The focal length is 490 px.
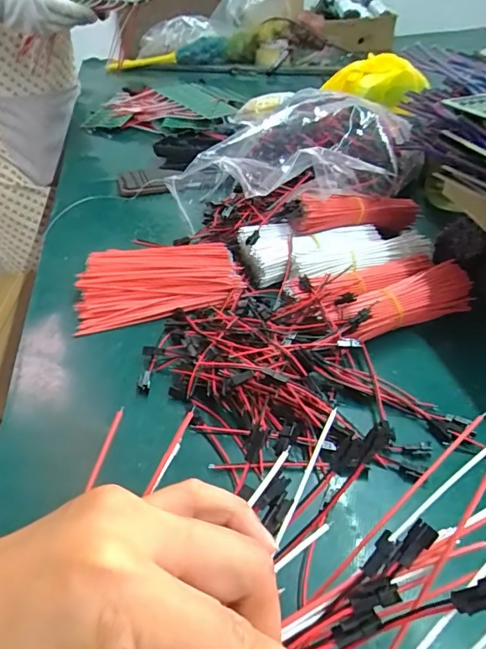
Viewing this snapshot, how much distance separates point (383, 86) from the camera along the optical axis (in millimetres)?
736

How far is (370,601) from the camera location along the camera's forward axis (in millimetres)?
179

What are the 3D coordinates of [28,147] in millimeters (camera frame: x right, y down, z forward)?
(-387, -321, 879)

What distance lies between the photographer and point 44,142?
906 mm

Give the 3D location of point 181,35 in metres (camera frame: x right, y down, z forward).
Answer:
(-0.153, -0.717, 1.208)

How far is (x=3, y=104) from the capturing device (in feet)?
2.742

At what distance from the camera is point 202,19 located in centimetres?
115.4

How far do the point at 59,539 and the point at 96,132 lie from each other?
2.851ft

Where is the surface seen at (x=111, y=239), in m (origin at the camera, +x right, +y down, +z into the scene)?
(-0.151, -0.098, 0.558)

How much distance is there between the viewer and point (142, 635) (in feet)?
0.387

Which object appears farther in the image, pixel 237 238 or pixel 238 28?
pixel 238 28

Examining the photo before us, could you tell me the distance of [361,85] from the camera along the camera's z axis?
73.8 cm

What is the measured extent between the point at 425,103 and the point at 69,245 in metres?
0.394

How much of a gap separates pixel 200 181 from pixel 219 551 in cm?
48.2

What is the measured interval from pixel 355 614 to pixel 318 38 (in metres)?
1.177

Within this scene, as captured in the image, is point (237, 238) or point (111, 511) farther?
point (237, 238)

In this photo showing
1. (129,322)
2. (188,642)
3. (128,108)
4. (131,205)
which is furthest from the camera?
(128,108)

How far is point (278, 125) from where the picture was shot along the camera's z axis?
53.6 cm

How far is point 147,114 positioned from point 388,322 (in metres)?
0.651

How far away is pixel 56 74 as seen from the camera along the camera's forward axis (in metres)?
0.882

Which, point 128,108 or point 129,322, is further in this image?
point 128,108

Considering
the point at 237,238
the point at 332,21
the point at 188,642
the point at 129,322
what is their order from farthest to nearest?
1. the point at 332,21
2. the point at 237,238
3. the point at 129,322
4. the point at 188,642

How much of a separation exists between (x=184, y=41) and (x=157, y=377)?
44.13 inches
